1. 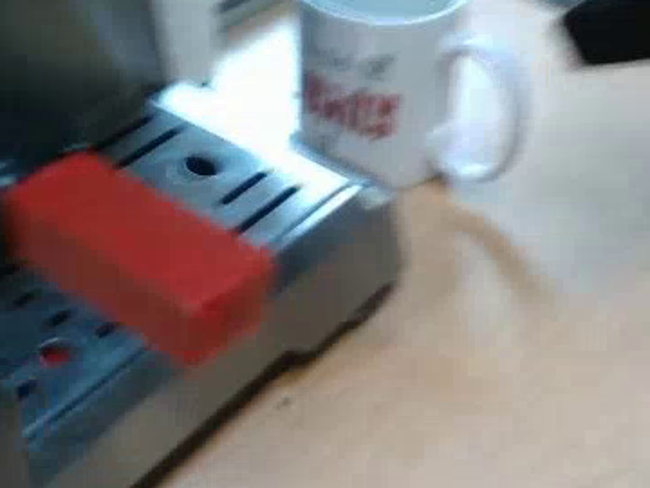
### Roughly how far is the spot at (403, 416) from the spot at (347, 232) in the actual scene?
7.4 cm

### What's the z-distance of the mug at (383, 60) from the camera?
48.4 cm

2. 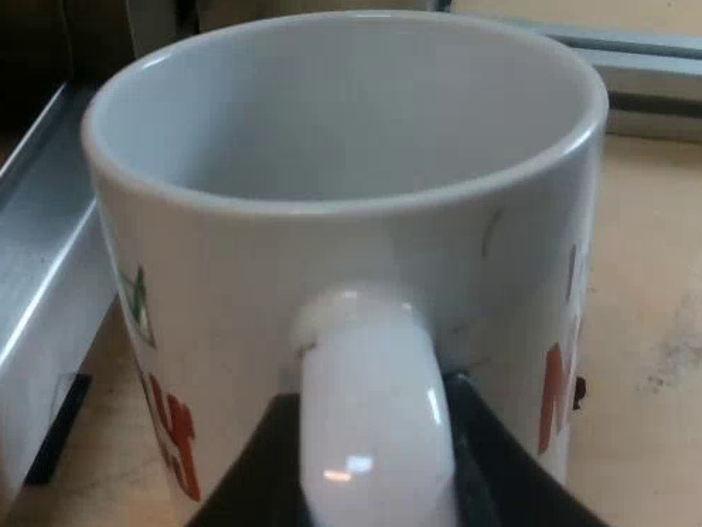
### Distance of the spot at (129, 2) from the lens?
25.1 cm

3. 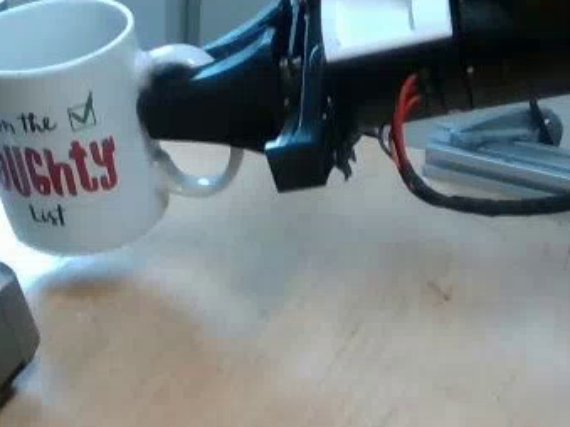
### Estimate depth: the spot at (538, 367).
47.8 cm

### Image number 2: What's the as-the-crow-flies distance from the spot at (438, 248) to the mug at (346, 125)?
6.8 cm

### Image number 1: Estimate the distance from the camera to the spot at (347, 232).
42.4 cm

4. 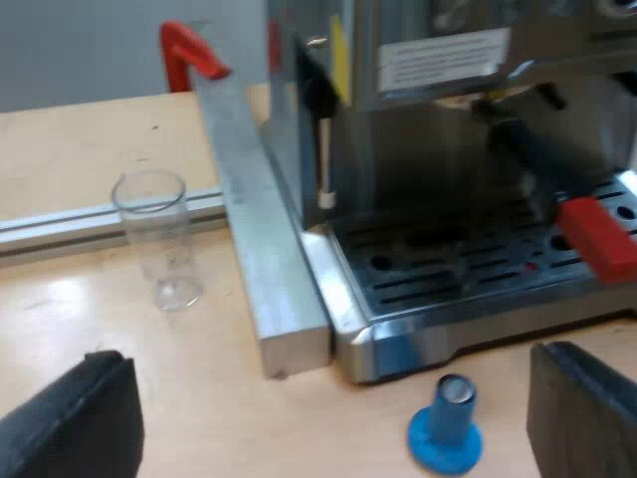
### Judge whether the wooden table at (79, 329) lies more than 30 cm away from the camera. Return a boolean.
True

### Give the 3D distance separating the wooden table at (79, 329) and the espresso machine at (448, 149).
33.3 cm

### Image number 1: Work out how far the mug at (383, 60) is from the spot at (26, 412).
22.9 cm

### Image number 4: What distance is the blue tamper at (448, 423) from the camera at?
38.0 cm

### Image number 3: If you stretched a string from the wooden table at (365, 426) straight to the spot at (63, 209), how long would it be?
16.6 cm

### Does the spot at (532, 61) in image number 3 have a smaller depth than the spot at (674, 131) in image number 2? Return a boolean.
False

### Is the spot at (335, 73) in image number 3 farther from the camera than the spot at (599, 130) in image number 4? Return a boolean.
False

